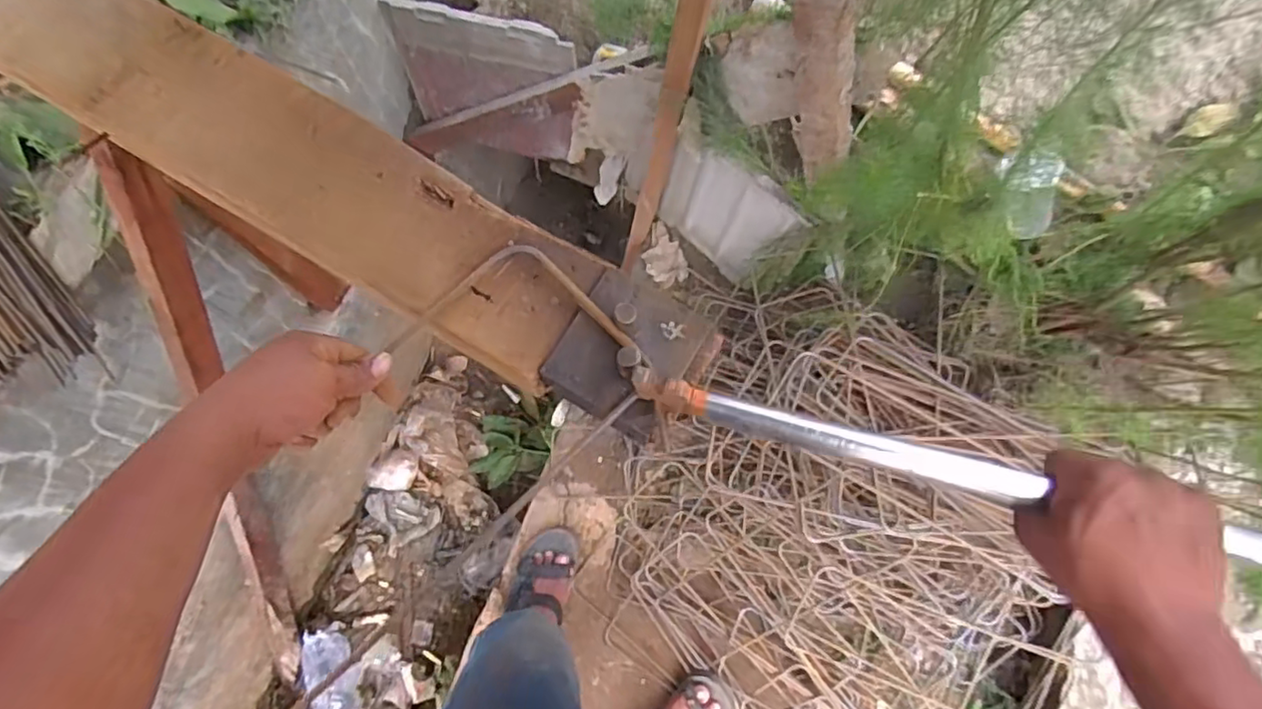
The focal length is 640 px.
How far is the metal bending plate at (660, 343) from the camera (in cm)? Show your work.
Edge pixels: (669, 294), (590, 415)
True span: about 10.2 cm
Span in pixels = sqrt((669 - 590)^2 + (415 - 294)^2) = 145 px
Distance from the camera = focal length * true span / span in pixels = 640 * 10.2 / 145 = 45.0 cm
